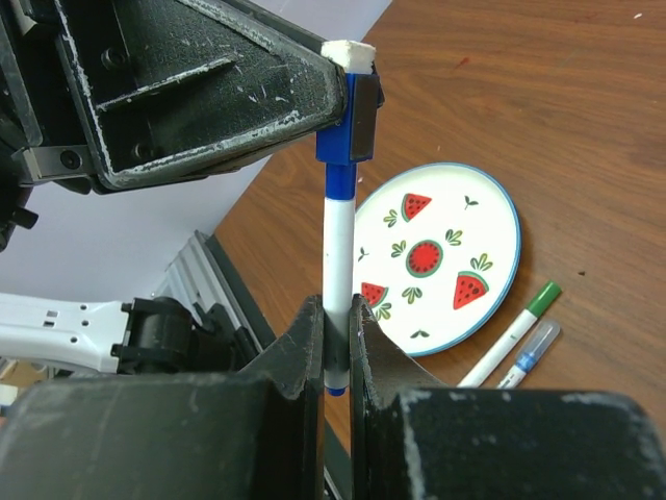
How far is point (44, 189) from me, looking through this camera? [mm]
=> From the viewpoint of this photo, point (44, 189) is 582 mm away.
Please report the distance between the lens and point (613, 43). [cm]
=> From the lens, point (613, 43) is about 38.8 cm away.
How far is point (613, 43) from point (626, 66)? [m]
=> The distance of point (613, 43) from point (626, 66) is about 0.035 m.
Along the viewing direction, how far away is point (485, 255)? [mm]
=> The distance from the camera to point (485, 255) is 370 mm.
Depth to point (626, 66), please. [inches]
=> Measured from the camera, point (626, 66) is 14.6 in away.
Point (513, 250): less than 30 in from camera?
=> yes
